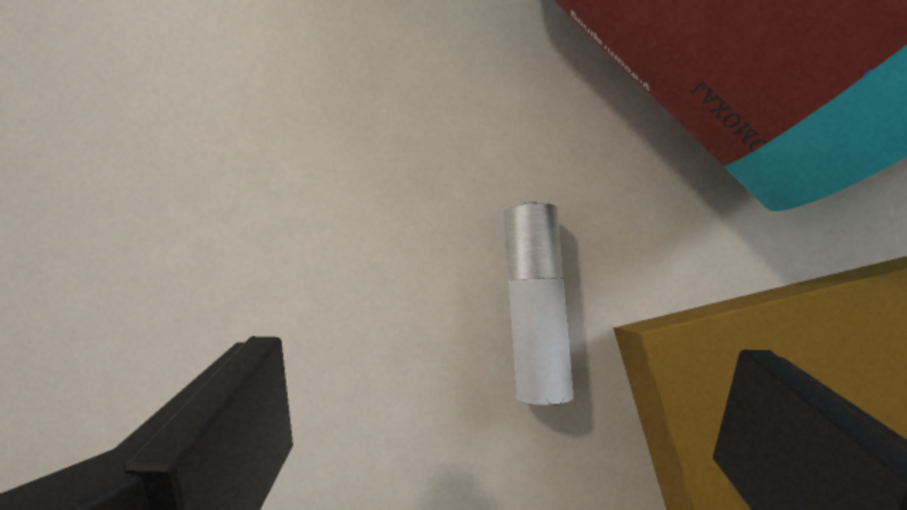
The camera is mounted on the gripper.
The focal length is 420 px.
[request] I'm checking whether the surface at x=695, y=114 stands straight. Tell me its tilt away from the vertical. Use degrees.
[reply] 4
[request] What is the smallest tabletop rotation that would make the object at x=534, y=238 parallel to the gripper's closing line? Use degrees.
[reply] 85
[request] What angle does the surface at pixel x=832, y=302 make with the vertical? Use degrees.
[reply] 90
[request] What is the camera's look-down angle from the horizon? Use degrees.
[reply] 83
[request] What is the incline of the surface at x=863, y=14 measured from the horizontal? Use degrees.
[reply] 27
